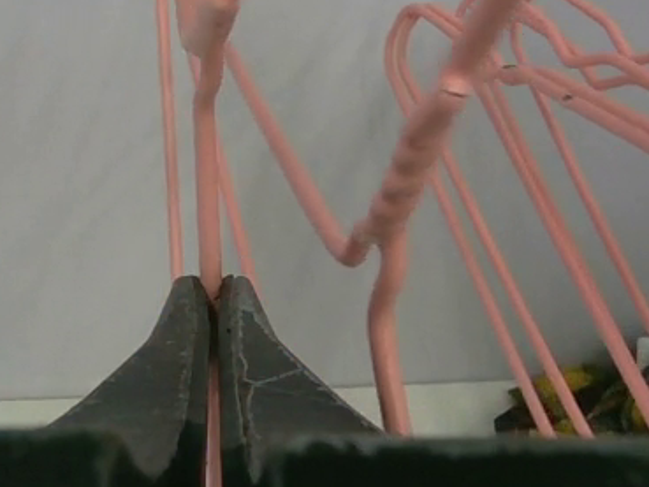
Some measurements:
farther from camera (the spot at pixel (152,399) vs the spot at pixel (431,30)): The spot at pixel (431,30)
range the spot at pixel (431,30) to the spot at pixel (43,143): 22.4 cm
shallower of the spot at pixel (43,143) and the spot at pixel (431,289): The spot at pixel (43,143)
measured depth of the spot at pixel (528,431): 62.5 cm
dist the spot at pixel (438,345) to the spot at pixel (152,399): 59.0 cm
